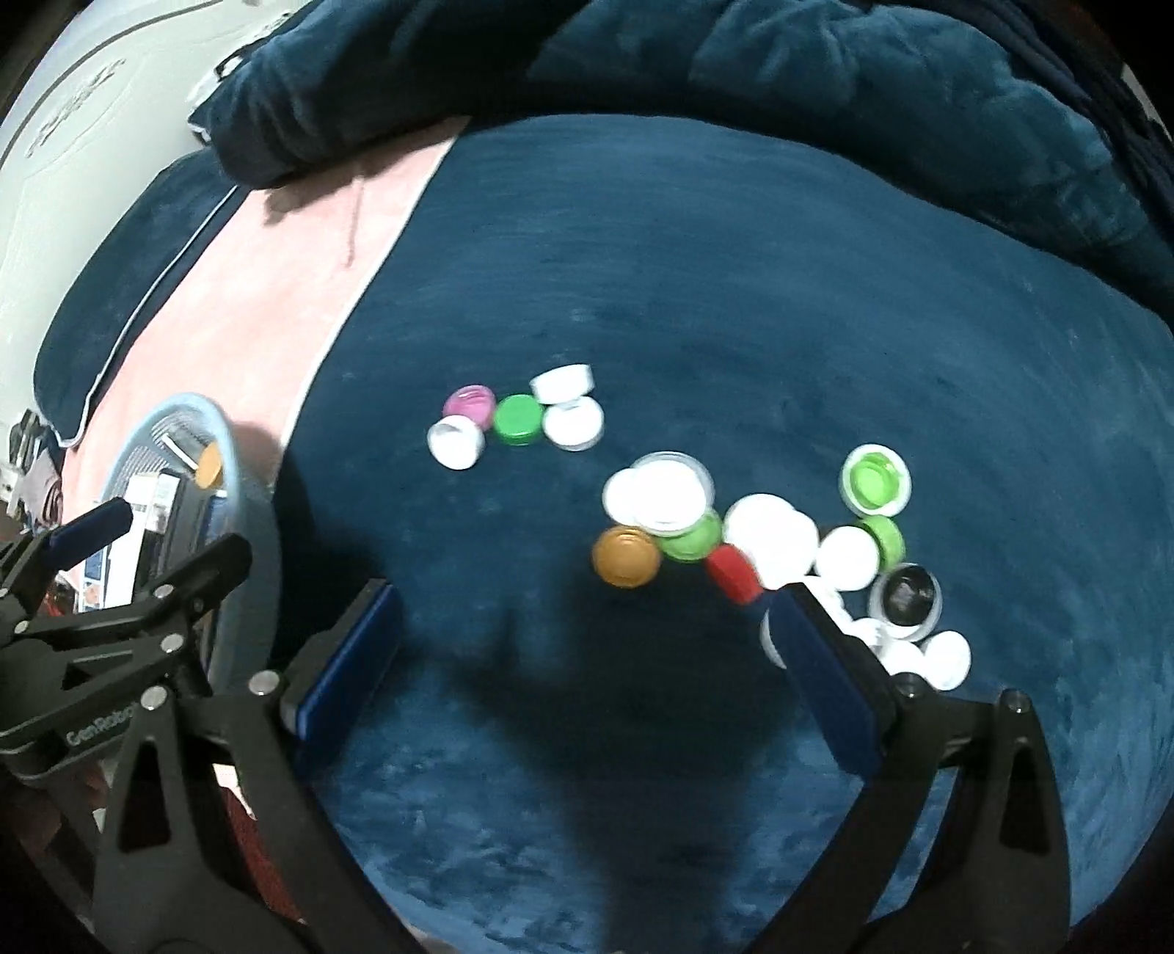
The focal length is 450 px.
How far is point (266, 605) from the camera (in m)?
0.19
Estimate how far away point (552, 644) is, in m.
0.20
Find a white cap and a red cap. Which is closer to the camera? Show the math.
White cap: at (454, 439), depth ≈ 23.9 cm
Red cap: at (727, 564), depth ≈ 18.7 cm
Depths: 18.7 < 23.9
Answer: red cap
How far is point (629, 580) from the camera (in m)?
0.20
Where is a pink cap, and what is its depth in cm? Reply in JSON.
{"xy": [475, 402], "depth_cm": 25.0}
